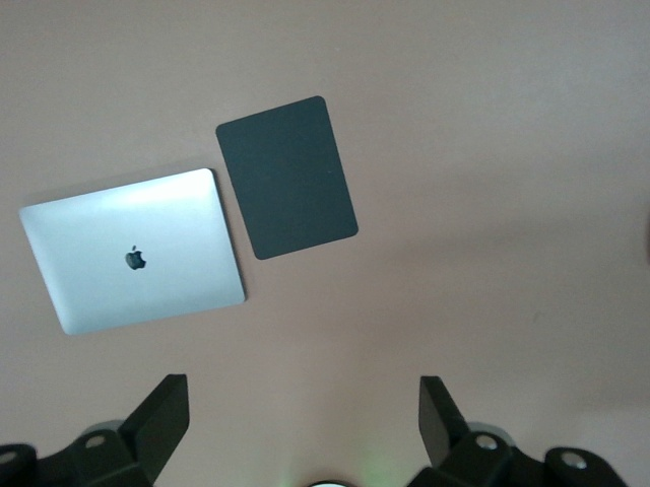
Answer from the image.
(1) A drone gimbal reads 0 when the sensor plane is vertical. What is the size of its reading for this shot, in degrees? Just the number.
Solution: 78
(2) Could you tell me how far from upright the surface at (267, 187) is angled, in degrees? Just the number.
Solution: 90
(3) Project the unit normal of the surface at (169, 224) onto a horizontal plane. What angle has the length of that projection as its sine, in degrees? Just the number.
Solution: 1
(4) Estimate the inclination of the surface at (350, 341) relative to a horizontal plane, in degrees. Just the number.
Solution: 0
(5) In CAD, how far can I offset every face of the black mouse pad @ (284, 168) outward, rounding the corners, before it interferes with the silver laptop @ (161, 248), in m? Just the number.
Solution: 0.020
